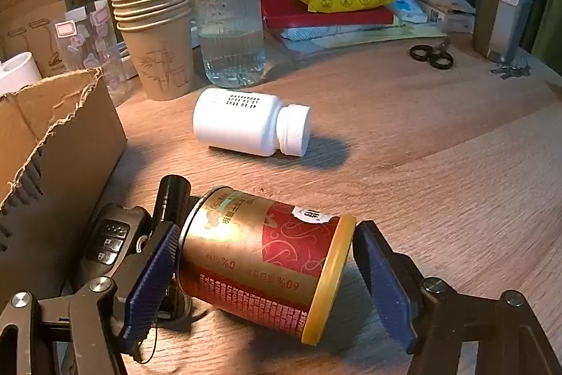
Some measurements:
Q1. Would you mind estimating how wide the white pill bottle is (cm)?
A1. 4.0 cm.

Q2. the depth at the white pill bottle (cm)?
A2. 18.7 cm.

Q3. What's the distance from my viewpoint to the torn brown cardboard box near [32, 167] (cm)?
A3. 11.1 cm.

